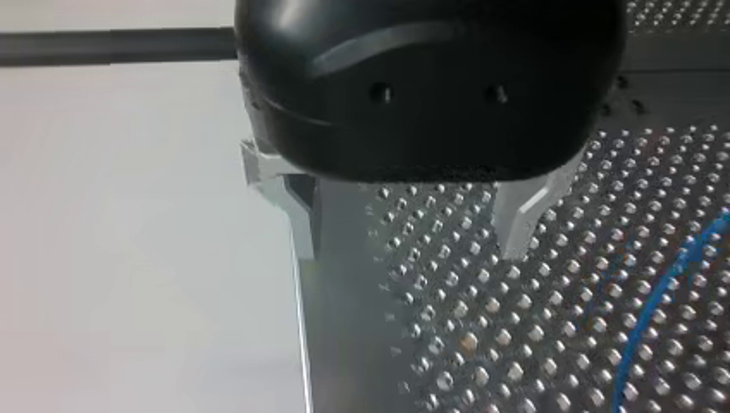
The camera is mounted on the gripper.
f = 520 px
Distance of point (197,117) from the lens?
~40.6 centimeters
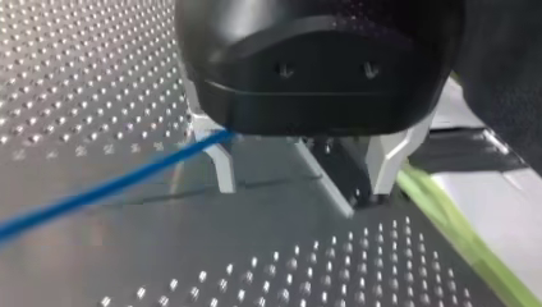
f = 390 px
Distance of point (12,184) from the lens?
~25.4 centimeters
